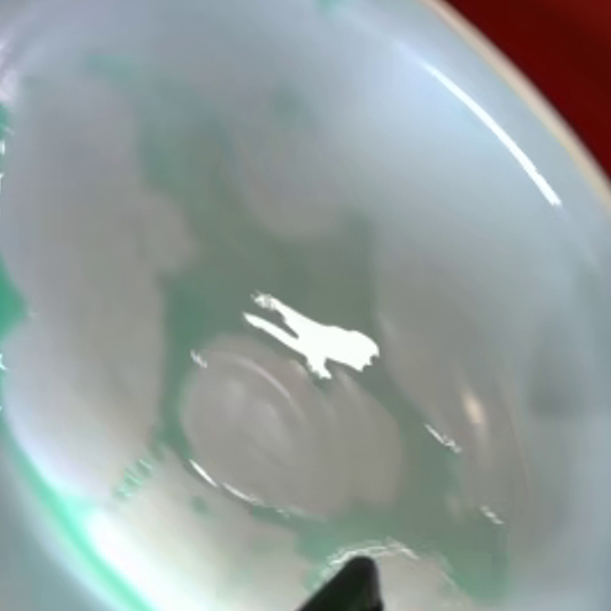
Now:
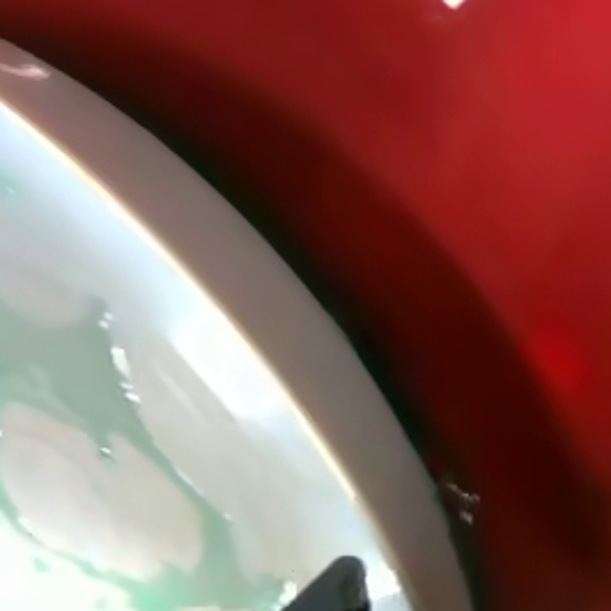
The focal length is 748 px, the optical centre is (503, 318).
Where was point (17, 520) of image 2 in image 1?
[187, 459]
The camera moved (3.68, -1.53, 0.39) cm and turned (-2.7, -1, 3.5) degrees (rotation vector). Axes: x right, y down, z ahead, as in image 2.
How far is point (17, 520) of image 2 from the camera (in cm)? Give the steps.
Match in image 1: (187, 459)
Lens distortion: too large to triangulate
Estimated depth ≈ 14.3 cm
